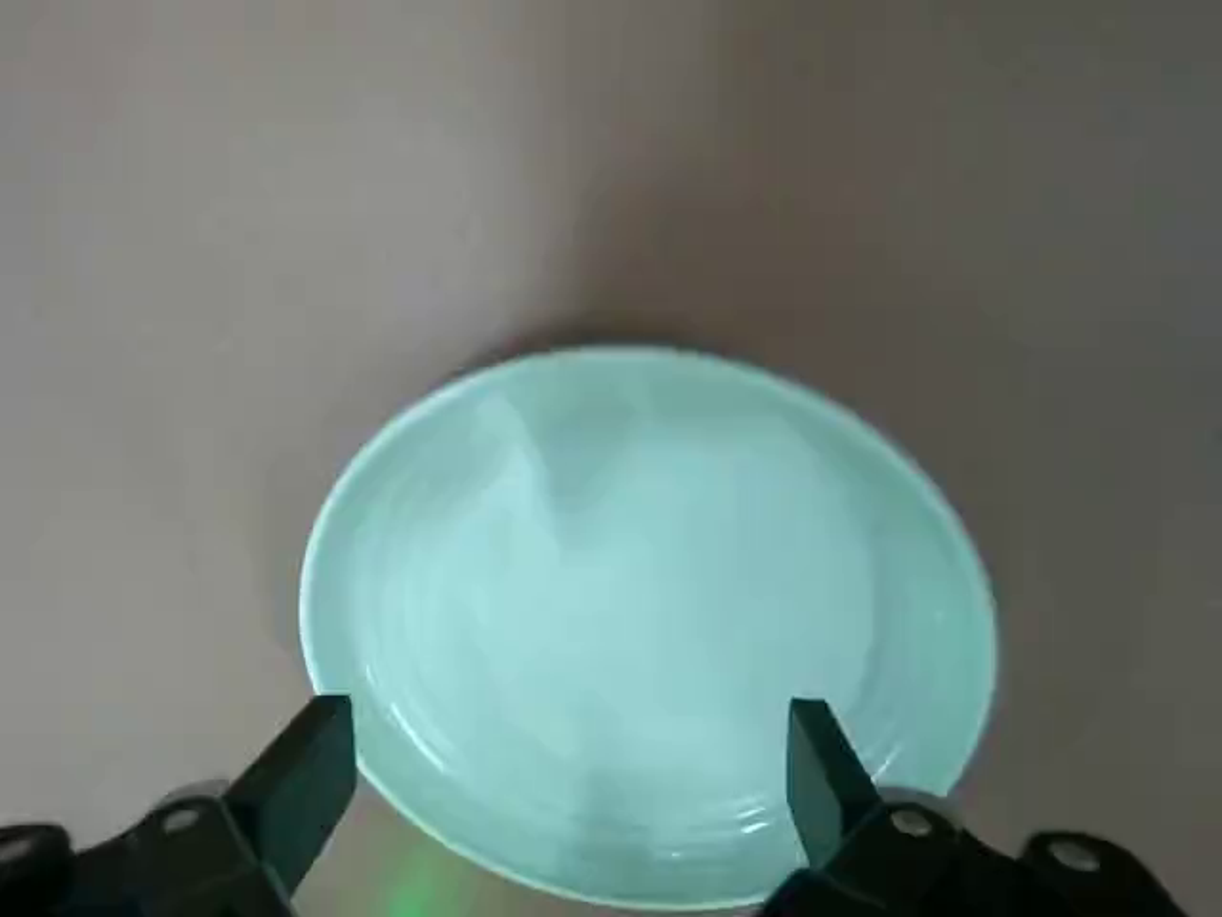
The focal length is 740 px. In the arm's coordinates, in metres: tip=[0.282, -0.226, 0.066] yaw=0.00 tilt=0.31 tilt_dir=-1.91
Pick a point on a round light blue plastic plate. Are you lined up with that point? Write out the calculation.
Round light blue plastic plate: at (579, 577)
Going straight down, the gripper lands at: (613, 552)
Error right in the picture ≈ -0.010 m
Error up in the picture ≈ -0.010 m
Picture right, in the arm's axes = (cos(yaw), sin(yaw)) = (cos(0.00), sin(0.00)) = (1.000, 0.000)
Picture up, in the arm's axes = (-sin(yaw), cos(yaw)) = (0.000, 1.000)
Move = error right × picture right + error up × picture up = -0.010 × (1.000, 0.000) + (-0.010) × (0.000, 1.000) = (-0.010, -0.010) m
New position = tip + move = (0.282, -0.226) + (-0.010, -0.010) = (0.272, -0.236) m
Distance to move = √((-0.010)² + (-0.010)²) = 0.014 m
Lined up (within 0.02 m)? 0.014 < 0.02, so yes
